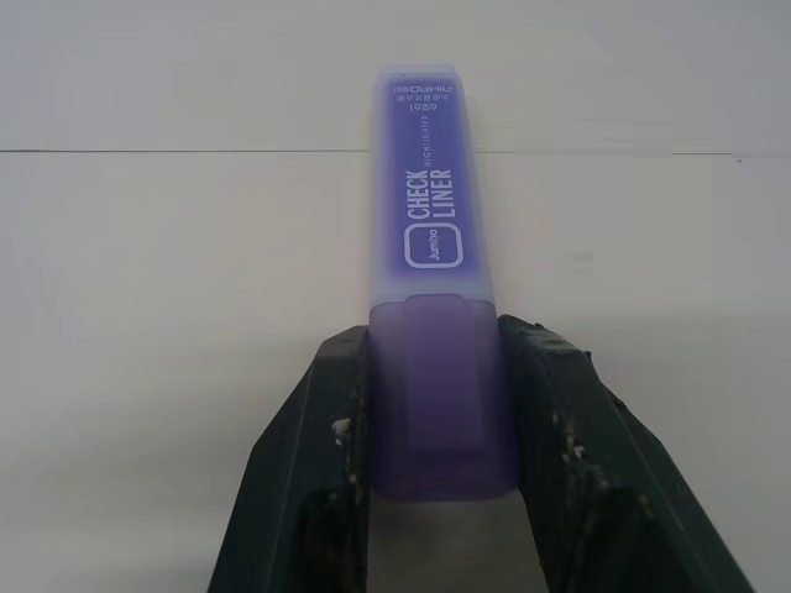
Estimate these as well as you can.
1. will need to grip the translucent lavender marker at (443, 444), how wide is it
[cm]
The estimated width of the translucent lavender marker at (443, 444) is 2.3 cm.
